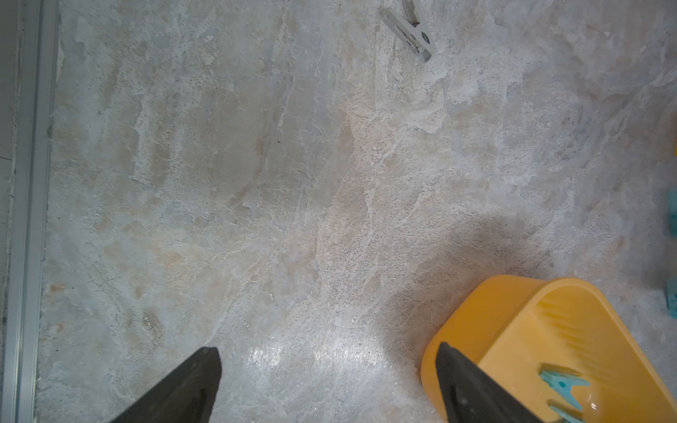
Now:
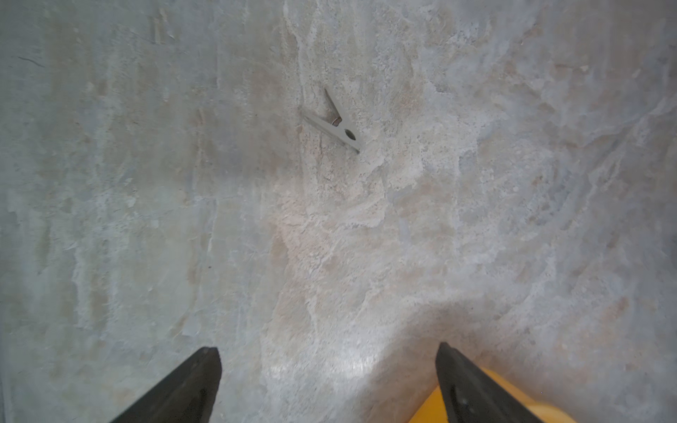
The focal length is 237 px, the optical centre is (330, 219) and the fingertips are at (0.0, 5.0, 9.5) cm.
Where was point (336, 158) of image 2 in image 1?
[406, 62]
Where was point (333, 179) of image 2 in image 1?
[401, 81]
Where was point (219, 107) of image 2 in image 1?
out of view
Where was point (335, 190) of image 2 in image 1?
[402, 92]
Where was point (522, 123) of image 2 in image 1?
[558, 68]
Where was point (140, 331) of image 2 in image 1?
[199, 194]
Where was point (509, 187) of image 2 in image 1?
[544, 122]
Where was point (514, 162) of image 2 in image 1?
[549, 101]
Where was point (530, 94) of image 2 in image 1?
[566, 45]
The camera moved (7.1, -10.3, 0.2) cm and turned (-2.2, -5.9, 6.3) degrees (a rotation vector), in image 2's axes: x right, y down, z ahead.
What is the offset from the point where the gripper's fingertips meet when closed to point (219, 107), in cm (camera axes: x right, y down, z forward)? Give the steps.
In image 1: out of view, so can't triangulate
Estimated depth ≈ 19.3 cm
Right of the camera ≈ -9.1 cm
Down from the camera ≈ -8.5 cm
Offset = (right, down, depth) − fingertips = (-9.1, -8.5, 19.3) − (0.0, 5.0, 9.5) = (-9.1, -13.5, 9.8) cm
Would the fingertips close on that exact spot? no
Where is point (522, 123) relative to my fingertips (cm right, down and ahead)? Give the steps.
In image 1: (558, 68)
Lens distortion: small
With the camera's turn undone = (558, 68) rotated by (2.2, 5.9, -6.3) degrees = (596, 7)
Shift in y = 7 − 123 = -116 px
Pixels from centre = 7 − 219 = -212 px
Depth = (focal length × move down − pixels from centre × move ahead) / shift = (237 × (-10.3) − (-212) × 0.2) / (-116) = (-2441.1 − (-42.4)) / (-116) = -2398.7 / (-116) = 20.7 cm
Right of the camera ≈ 16.8 cm
Down from the camera ≈ -7.9 cm
Offset = (right, down, depth) − fingertips = (16.8, -7.9, 20.7) − (0.0, 5.0, 9.5) = (16.8, -12.9, 11.2) cm
Would the fingertips close on that exact spot? no
